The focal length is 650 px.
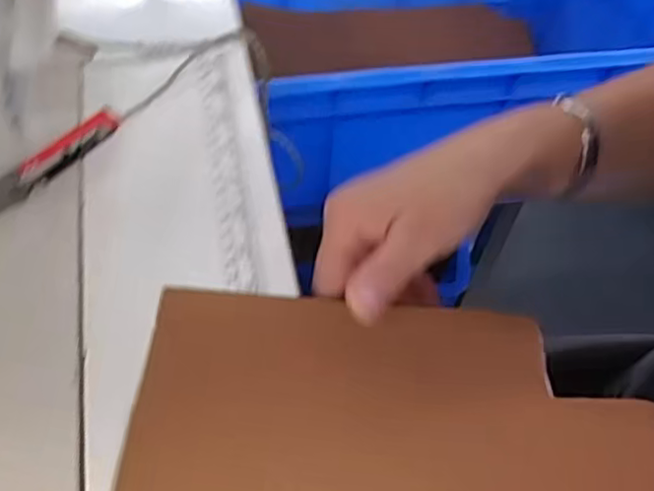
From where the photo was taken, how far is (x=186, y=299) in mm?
337

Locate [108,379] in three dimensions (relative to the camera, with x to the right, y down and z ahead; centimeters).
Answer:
(-10.5, 6.4, 31.0)

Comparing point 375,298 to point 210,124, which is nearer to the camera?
point 375,298

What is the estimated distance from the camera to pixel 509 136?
1.129ft

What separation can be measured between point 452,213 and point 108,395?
0.611 ft

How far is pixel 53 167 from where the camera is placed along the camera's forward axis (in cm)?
37.0

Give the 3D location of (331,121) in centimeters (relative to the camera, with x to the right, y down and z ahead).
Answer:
(0.4, -10.8, 56.8)

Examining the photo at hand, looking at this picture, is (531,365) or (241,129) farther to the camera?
(241,129)

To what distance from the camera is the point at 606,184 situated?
0.384 m

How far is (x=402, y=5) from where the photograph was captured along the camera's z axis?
34.54 inches

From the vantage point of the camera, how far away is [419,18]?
0.858 metres

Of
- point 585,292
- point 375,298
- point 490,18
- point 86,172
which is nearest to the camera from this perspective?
point 375,298

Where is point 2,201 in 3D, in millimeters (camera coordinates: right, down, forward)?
(-178, -24, 352)

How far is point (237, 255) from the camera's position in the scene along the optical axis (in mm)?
352

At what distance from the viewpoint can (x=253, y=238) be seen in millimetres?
358

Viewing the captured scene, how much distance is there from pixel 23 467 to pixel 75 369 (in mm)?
48

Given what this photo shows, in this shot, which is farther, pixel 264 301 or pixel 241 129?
pixel 241 129

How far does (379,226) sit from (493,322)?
0.251 ft

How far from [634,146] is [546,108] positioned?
5.5 centimetres

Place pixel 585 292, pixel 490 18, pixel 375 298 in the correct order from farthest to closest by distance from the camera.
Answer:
pixel 490 18
pixel 585 292
pixel 375 298

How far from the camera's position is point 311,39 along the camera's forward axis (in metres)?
0.836

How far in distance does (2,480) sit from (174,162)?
199 millimetres

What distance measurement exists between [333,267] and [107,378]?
12.4 cm
